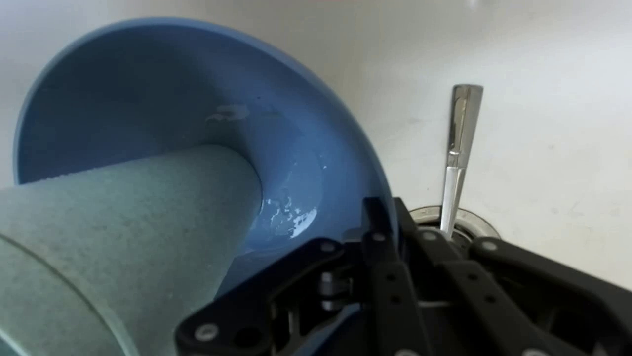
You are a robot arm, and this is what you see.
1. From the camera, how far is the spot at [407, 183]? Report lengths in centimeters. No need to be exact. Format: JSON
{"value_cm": 27}
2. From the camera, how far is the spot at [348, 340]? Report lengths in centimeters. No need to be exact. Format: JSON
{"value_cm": 8}
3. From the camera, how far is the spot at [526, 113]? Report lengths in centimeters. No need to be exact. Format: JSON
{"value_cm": 24}
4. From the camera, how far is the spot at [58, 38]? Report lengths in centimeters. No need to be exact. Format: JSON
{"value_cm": 26}
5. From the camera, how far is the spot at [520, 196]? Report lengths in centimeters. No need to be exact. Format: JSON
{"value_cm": 26}
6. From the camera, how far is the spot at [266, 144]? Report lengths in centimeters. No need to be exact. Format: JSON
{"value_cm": 22}
